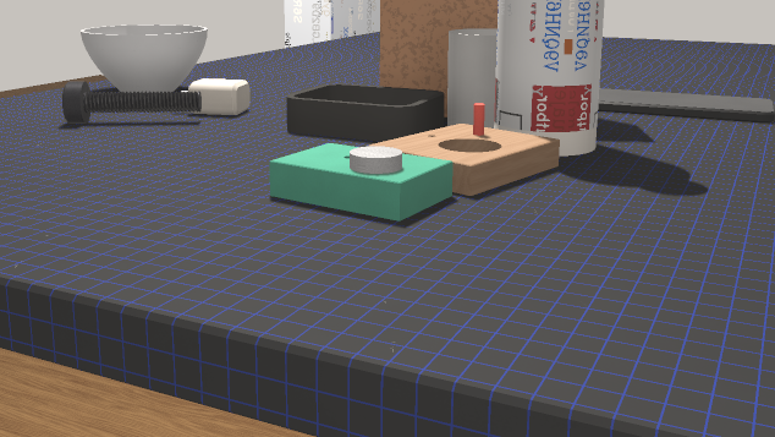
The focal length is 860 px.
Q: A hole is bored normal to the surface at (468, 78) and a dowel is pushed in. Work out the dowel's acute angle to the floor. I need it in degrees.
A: Approx. 0 deg
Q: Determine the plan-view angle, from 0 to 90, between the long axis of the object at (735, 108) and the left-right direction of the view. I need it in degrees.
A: Approx. 22 deg
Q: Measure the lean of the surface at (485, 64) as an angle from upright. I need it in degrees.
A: Approx. 0 deg
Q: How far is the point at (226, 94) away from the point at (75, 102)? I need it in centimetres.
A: Approx. 10.9 cm
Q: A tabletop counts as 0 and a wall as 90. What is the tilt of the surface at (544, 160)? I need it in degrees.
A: Approx. 90 deg
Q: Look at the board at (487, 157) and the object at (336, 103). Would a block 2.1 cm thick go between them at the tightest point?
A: Yes
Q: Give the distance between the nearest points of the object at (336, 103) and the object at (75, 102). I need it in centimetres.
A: Approx. 6.7 cm
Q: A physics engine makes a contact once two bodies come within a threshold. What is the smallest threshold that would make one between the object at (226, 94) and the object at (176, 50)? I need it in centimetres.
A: Approx. 4.8 cm
